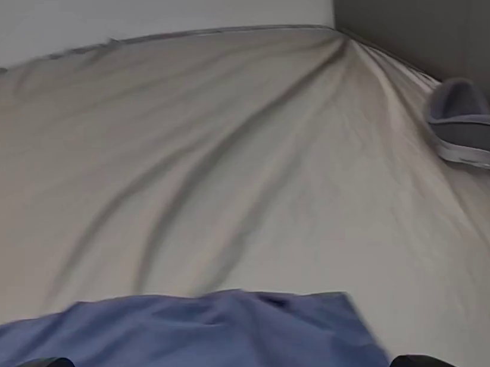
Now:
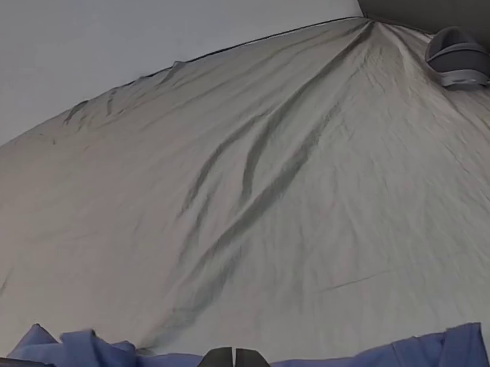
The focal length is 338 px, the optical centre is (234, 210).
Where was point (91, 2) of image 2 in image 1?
out of view
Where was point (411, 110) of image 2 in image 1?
[401, 194]
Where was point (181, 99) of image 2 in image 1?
[98, 93]
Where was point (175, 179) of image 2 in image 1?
[48, 239]
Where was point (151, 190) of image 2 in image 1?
[15, 248]
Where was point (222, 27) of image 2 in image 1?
[173, 9]
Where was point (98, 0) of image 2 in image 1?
out of view
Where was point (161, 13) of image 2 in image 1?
out of view
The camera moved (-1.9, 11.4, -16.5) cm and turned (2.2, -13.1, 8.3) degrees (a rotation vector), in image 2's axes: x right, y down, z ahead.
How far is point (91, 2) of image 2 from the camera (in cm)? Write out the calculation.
Same point in image 1: out of view, so can't triangulate
Depth by eye ≈ 116.8 cm
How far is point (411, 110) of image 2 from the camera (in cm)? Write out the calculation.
Same point in image 1: (401, 194)
Lens distortion: too large to triangulate
Depth by eye ≈ 45.0 cm
